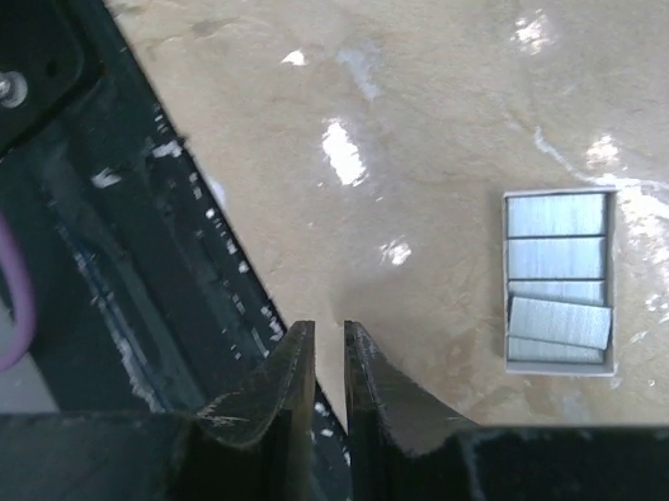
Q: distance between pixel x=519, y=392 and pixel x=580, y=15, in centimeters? ~11.4 cm
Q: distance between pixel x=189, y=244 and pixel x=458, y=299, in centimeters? ~10.0 cm
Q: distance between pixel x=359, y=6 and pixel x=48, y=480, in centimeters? ~16.4 cm
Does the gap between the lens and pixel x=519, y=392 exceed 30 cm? No
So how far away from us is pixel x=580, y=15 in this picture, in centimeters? ~14.4 cm
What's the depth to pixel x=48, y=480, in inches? ~1.2 in
